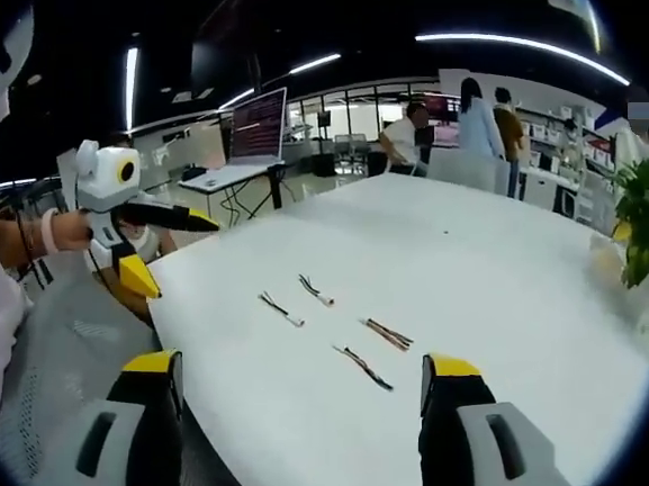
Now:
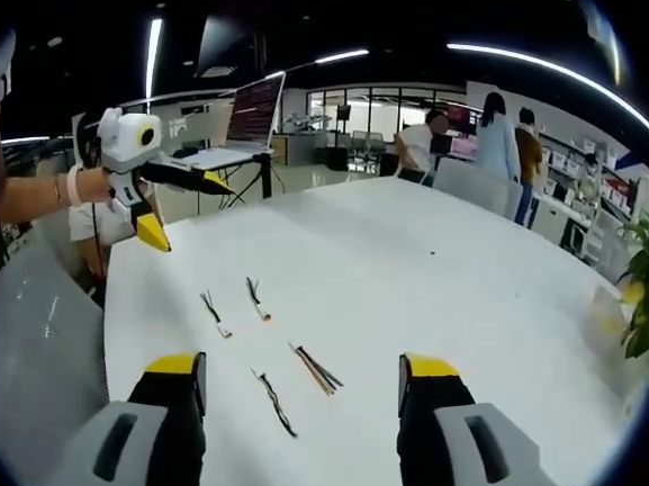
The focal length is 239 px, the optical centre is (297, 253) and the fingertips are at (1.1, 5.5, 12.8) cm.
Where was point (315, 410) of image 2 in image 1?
[398, 365]
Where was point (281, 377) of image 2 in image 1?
[362, 346]
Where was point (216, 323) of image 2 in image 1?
[285, 316]
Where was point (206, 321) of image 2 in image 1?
[274, 316]
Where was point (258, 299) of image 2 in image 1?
[316, 290]
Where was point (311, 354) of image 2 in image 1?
[379, 323]
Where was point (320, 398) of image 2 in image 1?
[399, 355]
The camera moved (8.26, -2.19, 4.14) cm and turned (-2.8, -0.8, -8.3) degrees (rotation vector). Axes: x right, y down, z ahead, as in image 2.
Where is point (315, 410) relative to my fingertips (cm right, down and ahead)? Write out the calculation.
Match in image 1: (398, 365)
Lens distortion: too large to triangulate
Depth ≈ 19.4 cm
Right of the camera ≈ 1.7 cm
Down from the camera ≈ 15.2 cm
Offset = (right, down, depth) − fingertips = (1.7, 15.2, 19.4) − (1.1, 5.5, 12.8) = (0.6, 9.7, 6.6) cm
Between the fingers? no
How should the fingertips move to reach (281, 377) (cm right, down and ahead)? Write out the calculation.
Match in image 1: (362, 346)
Lens distortion: too large to triangulate
Depth ≈ 22.8 cm
Right of the camera ≈ -1.7 cm
Down from the camera ≈ 13.2 cm
Offset = (right, down, depth) − fingertips = (-1.7, 13.2, 22.8) − (1.1, 5.5, 12.8) = (-2.8, 7.7, 10.0) cm
Between the fingers? no
